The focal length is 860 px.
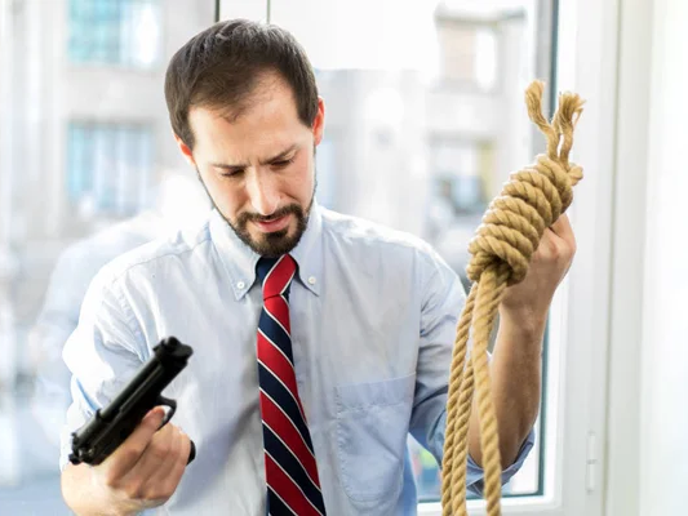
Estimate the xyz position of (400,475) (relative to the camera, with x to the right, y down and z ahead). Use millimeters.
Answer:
(78, 299, 1184)

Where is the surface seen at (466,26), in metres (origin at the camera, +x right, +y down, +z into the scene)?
(0.21, -0.40, 1.48)

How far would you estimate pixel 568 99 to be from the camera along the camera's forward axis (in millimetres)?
733

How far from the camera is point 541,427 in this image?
4.95ft

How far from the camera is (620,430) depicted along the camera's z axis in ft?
4.82

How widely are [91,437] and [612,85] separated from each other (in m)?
1.04

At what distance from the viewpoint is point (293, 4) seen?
1.35 metres

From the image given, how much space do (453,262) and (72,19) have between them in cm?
73

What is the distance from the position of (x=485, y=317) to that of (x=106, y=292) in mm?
635

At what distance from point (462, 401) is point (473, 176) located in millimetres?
842

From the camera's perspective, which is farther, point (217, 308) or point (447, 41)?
point (447, 41)

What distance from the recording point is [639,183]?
144cm

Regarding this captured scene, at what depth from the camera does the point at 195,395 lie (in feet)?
3.74

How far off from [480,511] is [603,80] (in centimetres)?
74

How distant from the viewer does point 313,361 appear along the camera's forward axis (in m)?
1.18

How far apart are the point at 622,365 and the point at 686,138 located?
40 centimetres

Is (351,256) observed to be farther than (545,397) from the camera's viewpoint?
No

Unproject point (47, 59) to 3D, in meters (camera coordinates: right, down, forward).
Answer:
(-0.44, -0.29, 1.28)

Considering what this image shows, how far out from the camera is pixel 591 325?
146cm

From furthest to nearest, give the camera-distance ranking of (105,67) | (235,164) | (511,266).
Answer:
(105,67)
(235,164)
(511,266)

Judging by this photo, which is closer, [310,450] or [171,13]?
[310,450]

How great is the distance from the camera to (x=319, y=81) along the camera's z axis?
1385mm

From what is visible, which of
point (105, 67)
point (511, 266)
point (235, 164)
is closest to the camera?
point (511, 266)
